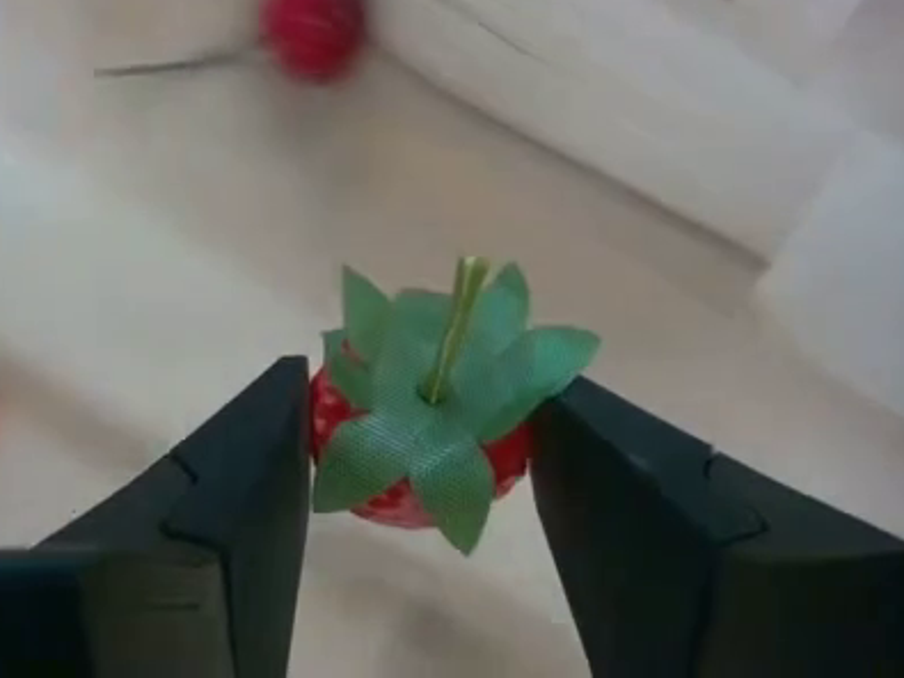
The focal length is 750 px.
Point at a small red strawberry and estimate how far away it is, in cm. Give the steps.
Location: (424, 424)
Edges: (323, 362), (530, 420)
Size in the image = √((530 − 323)² + (420 − 362)²) = 215 px
Real size ≈ 2.9 cm
Depth = focal length × real size / size in the image = 750 × 2.9 / 215 = 10.1 cm
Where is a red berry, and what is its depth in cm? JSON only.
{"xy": [314, 12], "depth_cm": 13.3}
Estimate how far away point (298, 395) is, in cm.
9.1
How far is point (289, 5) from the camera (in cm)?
13.4
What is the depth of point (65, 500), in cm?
17.4
